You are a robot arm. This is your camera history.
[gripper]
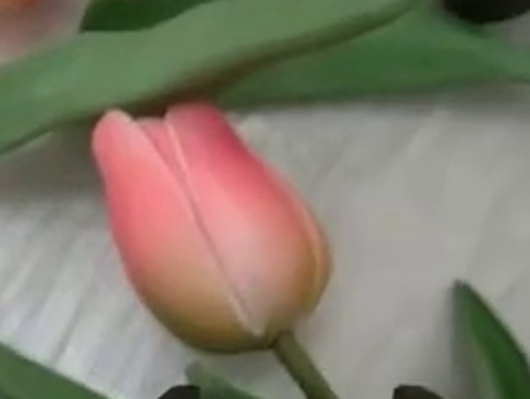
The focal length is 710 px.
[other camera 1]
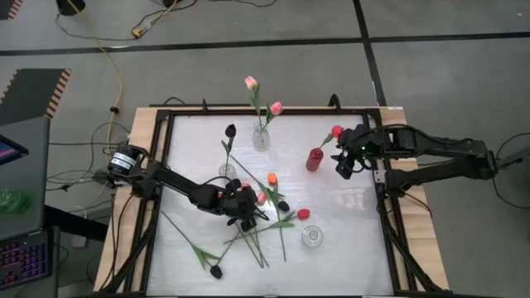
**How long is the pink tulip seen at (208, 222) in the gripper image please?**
about 5 centimetres

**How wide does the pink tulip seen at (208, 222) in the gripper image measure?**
about 3 centimetres

